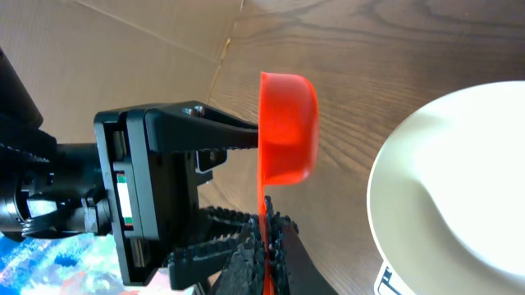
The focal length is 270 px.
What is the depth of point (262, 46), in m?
0.671
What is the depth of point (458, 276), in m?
0.215
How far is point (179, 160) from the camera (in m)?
0.169
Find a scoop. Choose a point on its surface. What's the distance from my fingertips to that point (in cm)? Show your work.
Where the fingertips would meet: pixel (259, 243), depth ~ 9.5 cm
Scoop: pixel (289, 109), depth ~ 10.7 cm
Ahead = object depth - fingertip depth = 10.7 - 9.5 = 1.2 cm
Right of the fingertips ~ 1.2 cm
Down from the fingertips ~ -5.0 cm
Straight-line distance = sqrt(ahead**2 + right**2 + down**2) = sqrt(1.2**2 + 1.2**2 + (-5.0)**2) = 5.3 cm
